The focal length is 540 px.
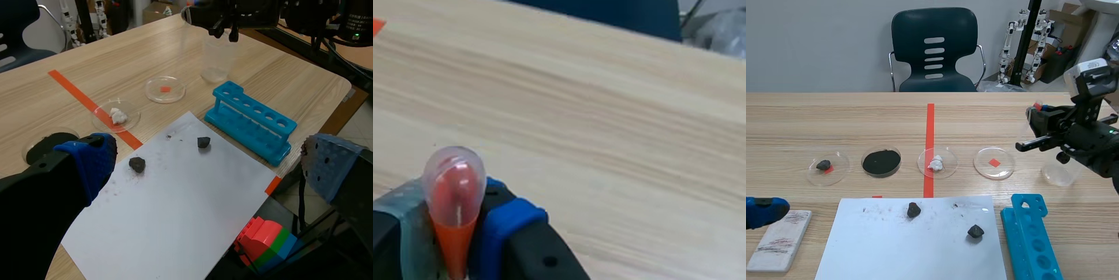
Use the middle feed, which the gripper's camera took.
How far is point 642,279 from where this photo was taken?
282 millimetres

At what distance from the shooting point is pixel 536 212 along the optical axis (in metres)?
0.100

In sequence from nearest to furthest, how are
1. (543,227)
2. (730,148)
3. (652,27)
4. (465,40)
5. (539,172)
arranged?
1. (543,227)
2. (539,172)
3. (730,148)
4. (465,40)
5. (652,27)

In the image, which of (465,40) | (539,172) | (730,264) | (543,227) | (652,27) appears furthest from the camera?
(652,27)

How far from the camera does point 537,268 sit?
8.4cm

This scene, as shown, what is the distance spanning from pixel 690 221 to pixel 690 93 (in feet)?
0.366

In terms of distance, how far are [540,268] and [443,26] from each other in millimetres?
354

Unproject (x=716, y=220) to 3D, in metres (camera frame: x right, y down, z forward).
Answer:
(0.090, 0.047, 0.315)

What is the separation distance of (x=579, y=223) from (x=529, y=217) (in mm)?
206

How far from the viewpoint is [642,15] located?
0.978m

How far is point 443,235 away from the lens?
10.5cm

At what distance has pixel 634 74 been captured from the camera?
1.298 feet

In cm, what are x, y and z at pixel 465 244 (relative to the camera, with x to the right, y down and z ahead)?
(-1.9, 2.1, 10.7)

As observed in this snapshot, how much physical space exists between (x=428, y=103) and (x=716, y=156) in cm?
19.0

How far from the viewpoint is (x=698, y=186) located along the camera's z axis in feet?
1.087

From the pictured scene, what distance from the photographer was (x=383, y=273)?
0.089 metres

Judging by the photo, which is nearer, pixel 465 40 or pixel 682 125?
pixel 682 125

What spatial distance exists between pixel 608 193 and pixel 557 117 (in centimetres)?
6.6

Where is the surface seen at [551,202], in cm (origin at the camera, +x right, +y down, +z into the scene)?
(-0.5, 3.7, 30.9)

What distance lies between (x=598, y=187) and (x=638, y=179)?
0.085 ft

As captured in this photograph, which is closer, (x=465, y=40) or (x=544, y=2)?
(x=465, y=40)

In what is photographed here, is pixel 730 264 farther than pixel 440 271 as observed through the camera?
Yes

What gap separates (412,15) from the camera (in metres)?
0.415
